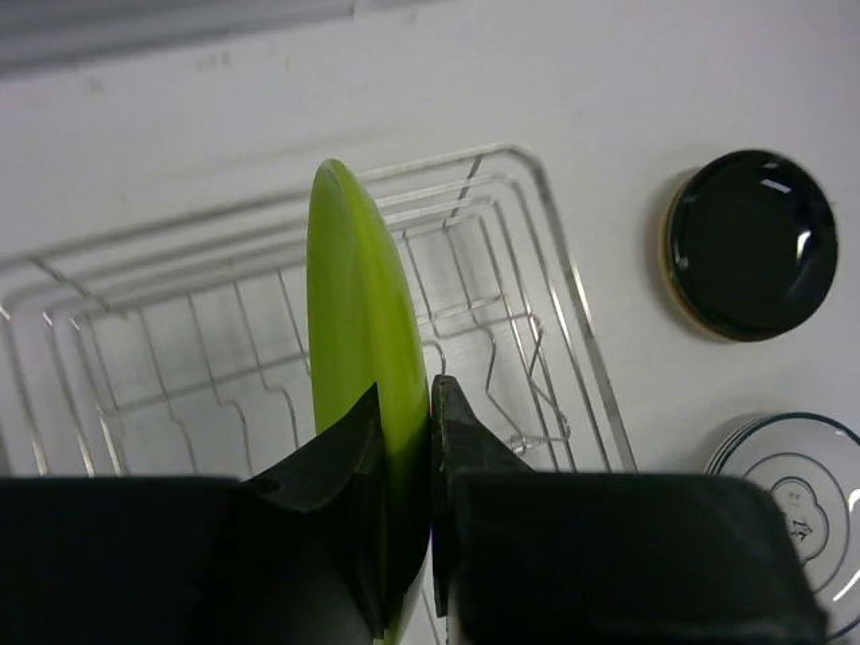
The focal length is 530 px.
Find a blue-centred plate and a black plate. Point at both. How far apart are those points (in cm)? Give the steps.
Blue-centred plate: pixel (801, 456), depth ≈ 41.4 cm
Black plate: pixel (750, 245), depth ≈ 41.4 cm
Offset in the image plane ≈ 17.5 cm
Depth offset = 41.4 − 41.4 = 0.0 cm
Distance = √(offset in the image plane² + depth offset²) = √(17.5² + 0.0²) = 17.5 cm
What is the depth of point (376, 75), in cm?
38.2
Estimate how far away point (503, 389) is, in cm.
38.1
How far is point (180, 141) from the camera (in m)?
0.351
